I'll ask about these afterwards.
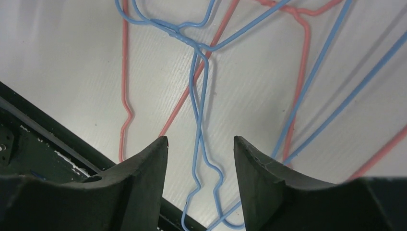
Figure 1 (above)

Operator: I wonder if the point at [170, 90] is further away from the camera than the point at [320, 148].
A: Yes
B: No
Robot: A
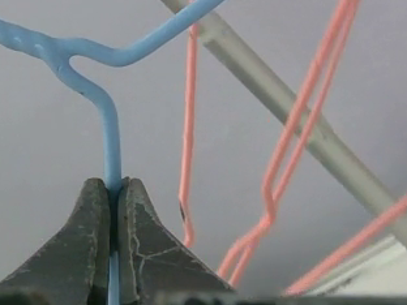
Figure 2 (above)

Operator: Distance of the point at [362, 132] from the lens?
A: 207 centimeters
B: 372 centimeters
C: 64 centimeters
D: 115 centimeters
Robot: C
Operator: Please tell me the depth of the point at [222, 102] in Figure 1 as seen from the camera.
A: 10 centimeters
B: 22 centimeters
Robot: B
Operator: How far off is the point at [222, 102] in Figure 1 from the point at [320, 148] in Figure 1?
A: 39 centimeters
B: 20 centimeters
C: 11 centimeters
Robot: C
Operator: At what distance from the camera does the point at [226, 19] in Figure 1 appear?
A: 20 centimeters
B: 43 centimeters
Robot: A
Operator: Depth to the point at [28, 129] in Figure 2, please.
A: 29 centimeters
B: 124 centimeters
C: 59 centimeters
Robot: C
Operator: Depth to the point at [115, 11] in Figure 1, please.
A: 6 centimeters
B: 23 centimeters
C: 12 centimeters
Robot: B
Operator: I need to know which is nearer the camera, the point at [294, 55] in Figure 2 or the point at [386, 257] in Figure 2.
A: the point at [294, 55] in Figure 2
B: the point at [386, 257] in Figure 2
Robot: A
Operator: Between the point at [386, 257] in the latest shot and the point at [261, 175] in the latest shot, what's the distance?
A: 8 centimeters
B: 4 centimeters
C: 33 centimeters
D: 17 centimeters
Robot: D
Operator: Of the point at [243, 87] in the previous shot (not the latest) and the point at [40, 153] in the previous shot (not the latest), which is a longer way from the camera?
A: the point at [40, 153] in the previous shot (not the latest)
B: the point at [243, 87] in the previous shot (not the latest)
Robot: A
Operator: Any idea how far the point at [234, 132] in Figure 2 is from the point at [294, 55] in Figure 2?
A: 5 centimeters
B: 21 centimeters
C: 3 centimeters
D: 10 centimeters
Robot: D
